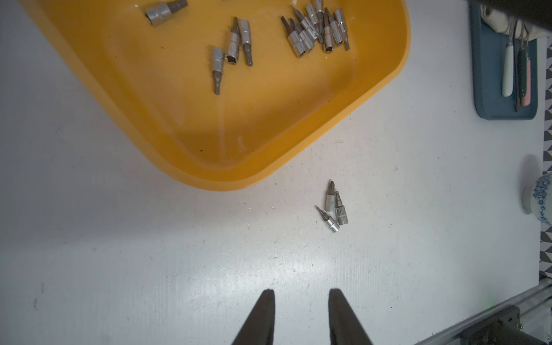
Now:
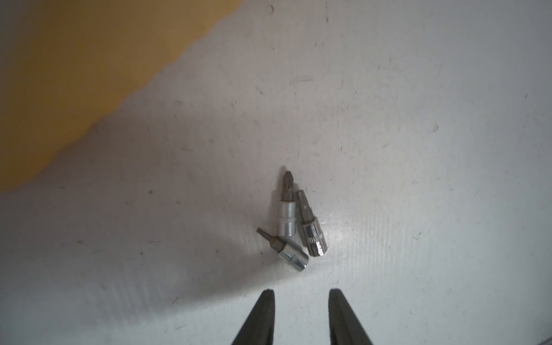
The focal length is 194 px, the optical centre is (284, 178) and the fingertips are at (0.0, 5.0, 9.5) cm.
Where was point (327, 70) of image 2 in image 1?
[349, 138]
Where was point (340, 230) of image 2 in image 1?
[353, 215]
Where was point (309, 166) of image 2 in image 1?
[340, 180]
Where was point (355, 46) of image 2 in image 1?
[360, 129]
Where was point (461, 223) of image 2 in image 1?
[412, 221]
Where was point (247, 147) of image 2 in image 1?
[315, 168]
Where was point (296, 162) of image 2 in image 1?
[334, 177]
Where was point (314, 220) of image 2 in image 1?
[342, 206]
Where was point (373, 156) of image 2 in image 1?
[368, 179]
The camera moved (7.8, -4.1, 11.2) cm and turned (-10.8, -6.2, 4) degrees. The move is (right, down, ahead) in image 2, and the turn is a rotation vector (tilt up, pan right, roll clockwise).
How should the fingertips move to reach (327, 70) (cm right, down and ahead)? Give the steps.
Match in image 1: (349, 138)
Lens distortion: small
With the camera's turn undone = (349, 138) rotated by (10.8, 6.2, -4) degrees = (374, 89)
Shift in x = 374 - 327 = 47 px
Pixels from centre = 374 - 284 = 90 px
Depth = (focal length × move right - pixels from centre × move ahead) / shift = (194 × 7.8 - 90 × 11.2) / 47 = (1513.2 - 1008) / 47 = 505.2 / 47 = 10.7 cm
Right of the camera ≈ 2.3 cm
Down from the camera ≈ -5.7 cm
From the fingertips = (right, down, depth) - fingertips = (2.3, -5.7, 10.7) - (0.0, 5.0, 9.5) = (2.3, -10.7, 1.2) cm
Would closing now pinch that exact spot? no
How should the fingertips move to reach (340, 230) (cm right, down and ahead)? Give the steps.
Match in image 1: (353, 215)
Lens distortion: small
With the camera's turn undone = (353, 215) rotated by (10.8, 6.2, -4) degrees = (378, 173)
Shift in y = 173 - 230 = -57 px
Pixels from centre = 173 - 178 = -5 px
Depth = (focal length × move down - pixels from centre × move ahead) / shift = (194 × (-4.1) - (-5) × 11.2) / (-57) = (-795.4 - (-56)) / (-57) = -739.4 / (-57) = 13.0 cm
Right of the camera ≈ 3.7 cm
Down from the camera ≈ 3.2 cm
From the fingertips = (right, down, depth) - fingertips = (3.7, 3.2, 13.0) - (0.0, 5.0, 9.5) = (3.7, -1.8, 3.5) cm
Would closing now pinch that exact spot? no
